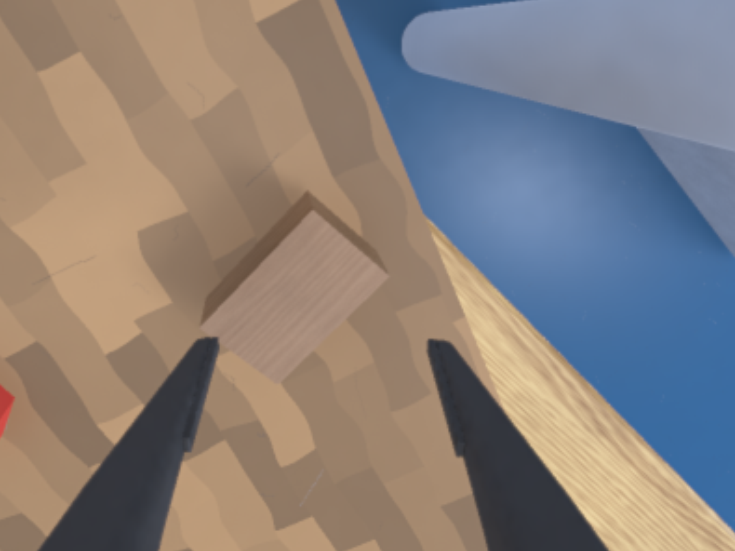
The block at pixel (293, 289) is at a depth of 17.4 centimetres.
Point (596, 499) is at a depth of 27.4 centimetres.
Point (267, 252) is at a depth of 17.1 centimetres.
Point (226, 527) is at a depth of 24.3 centimetres.
Point (43, 265) is at a depth of 17.6 centimetres.
Point (400, 267) is at a depth of 20.3 centimetres.
